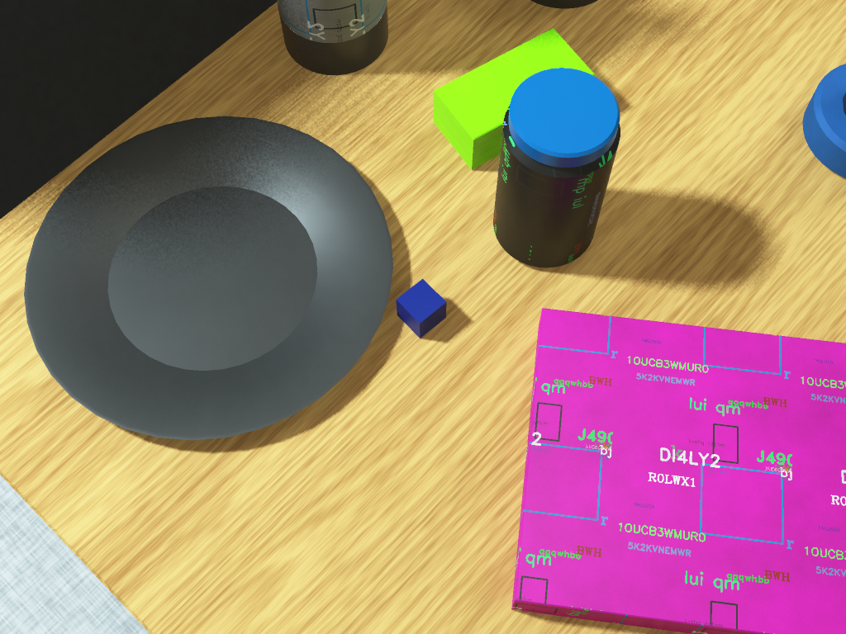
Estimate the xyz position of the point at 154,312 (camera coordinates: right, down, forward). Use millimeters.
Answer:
(-197, -3, 779)

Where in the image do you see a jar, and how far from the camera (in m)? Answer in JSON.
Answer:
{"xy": [554, 166], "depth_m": 0.678}

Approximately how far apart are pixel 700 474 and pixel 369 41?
0.426 m

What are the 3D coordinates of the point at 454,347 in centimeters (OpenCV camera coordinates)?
(2.3, 2.2, 77.0)

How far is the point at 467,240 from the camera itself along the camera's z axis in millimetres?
809

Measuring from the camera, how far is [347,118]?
859 mm

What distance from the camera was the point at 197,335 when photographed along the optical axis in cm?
77.1

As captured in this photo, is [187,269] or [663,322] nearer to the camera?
[663,322]

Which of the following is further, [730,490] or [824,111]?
[824,111]

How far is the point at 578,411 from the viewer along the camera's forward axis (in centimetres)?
71.6

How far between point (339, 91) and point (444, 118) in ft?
0.325

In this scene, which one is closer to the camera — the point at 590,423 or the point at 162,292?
the point at 590,423

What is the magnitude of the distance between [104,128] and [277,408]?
22.64 inches

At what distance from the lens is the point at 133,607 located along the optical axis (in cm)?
69.1

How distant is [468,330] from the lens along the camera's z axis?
77.6 centimetres

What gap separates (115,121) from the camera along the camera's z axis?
1.182 metres

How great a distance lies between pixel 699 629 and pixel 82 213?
52.9cm

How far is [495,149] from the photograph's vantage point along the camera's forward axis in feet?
2.727
